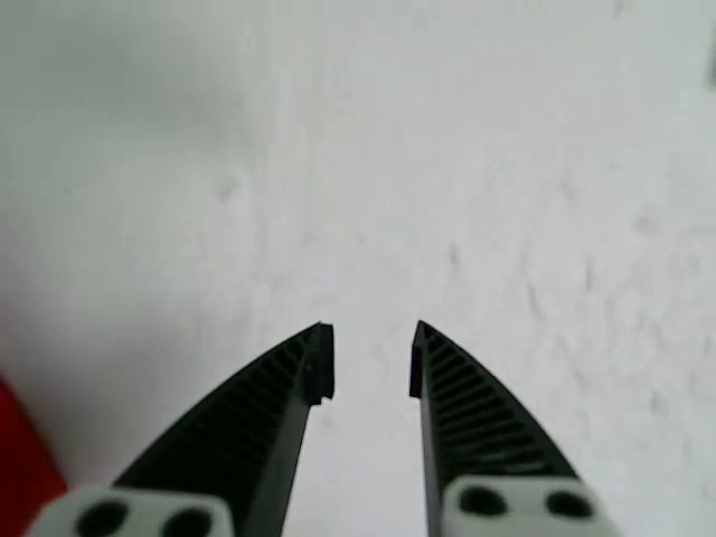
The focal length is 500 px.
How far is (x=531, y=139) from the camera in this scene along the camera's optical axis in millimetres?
194

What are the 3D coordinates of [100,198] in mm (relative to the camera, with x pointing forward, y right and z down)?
(204, -103, -28)

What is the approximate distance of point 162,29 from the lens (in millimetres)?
185

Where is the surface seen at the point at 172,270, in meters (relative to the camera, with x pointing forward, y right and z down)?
(0.212, -0.077, 0.001)

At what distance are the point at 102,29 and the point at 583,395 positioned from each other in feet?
0.81

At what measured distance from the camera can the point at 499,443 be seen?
0.09 m

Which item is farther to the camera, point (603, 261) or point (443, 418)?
point (603, 261)

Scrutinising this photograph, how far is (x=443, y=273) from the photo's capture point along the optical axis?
21.0 centimetres

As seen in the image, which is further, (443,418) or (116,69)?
(116,69)

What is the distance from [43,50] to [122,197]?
0.06 metres

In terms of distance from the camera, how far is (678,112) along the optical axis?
0.623 feet

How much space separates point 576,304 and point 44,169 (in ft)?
0.73

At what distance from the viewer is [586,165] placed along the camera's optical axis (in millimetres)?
196

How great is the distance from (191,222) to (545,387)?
0.553 feet

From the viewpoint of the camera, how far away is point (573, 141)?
7.62 inches

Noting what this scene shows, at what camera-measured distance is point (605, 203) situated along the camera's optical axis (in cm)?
20.0

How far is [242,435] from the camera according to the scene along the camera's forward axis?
3.66 inches

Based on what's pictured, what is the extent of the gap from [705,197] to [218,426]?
0.20m

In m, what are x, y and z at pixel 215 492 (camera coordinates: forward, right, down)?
(0.080, -0.022, 0.035)

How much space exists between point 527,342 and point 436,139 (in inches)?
3.77
